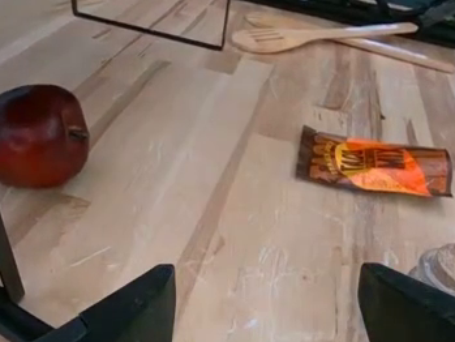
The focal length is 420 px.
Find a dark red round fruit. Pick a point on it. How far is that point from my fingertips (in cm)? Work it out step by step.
Where the fingertips would meet: at (259, 287), depth ≈ 11.0 cm
Dark red round fruit: at (31, 136), depth ≈ 25.9 cm
Forward = object depth - fingertip depth = 25.9 - 11.0 = 14.9 cm
Right of the fingertips ≈ -12.6 cm
Down from the fingertips ≈ -6.7 cm
Total distance = sqrt(forward^2 + right^2 + down^2) = sqrt(14.9^2 + (-12.6)^2 + (-6.7)^2) = 20.6 cm
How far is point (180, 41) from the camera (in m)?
0.53
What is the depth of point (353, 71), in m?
0.53
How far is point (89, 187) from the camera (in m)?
0.31
